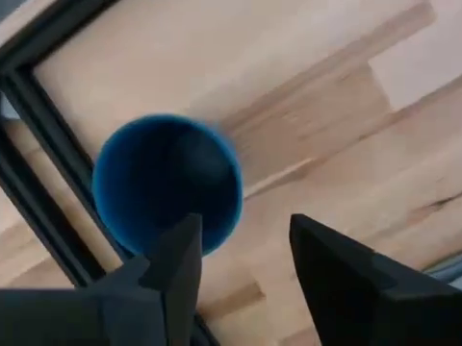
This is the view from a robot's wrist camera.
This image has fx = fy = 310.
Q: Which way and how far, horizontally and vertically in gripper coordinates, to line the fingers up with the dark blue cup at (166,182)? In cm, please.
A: Go 5.7 centimetres left and 3.6 centimetres down.
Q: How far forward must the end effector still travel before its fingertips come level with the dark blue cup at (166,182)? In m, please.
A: 0.141 metres along the approach axis.
